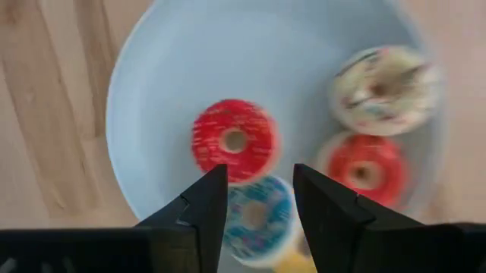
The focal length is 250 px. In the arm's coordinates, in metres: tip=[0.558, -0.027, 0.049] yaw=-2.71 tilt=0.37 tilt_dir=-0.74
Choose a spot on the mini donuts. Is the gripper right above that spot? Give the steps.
Mini donuts: at (234, 142)
Going straight down, the gripper lands at: (269, 169)
Error right in the picture: about -0.020 m
Error up in the picture: about 0.015 m
Picture right, in the arm's axes = (cos(yaw), sin(yaw)) = (cos(-2.71), sin(-2.71)) = (-0.908, -0.418)
Picture up, in the arm's axes = (-sin(yaw), cos(yaw)) = (0.418, -0.908)
Move = error right * picture right + error up * picture up = -0.020 * (-0.908, -0.418) + 0.015 * (0.418, -0.908) = (0.024, -0.005) m
Target = tip + move = (0.558, -0.027) + (0.024, -0.005) = (0.582, -0.032) m
Length of the move = sqrt(0.024^2 + (-0.005)^2) = 0.025 m
Lined up (within 0.02 m)? 0.025 >= 0.02, so no
